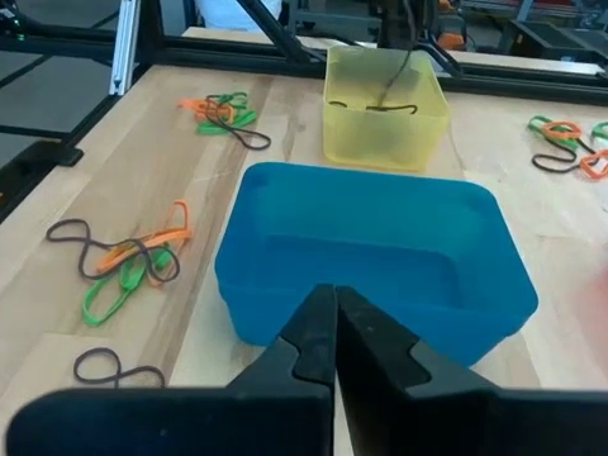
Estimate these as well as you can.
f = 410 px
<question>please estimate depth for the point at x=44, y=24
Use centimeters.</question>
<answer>Roughly 63.5 cm from the viewpoint.</answer>
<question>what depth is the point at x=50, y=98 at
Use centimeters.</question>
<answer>I'd say 227.8 cm.</answer>
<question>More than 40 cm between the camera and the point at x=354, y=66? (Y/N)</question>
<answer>Y</answer>
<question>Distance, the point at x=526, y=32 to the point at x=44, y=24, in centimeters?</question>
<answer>Best guess: 221.7 cm.</answer>
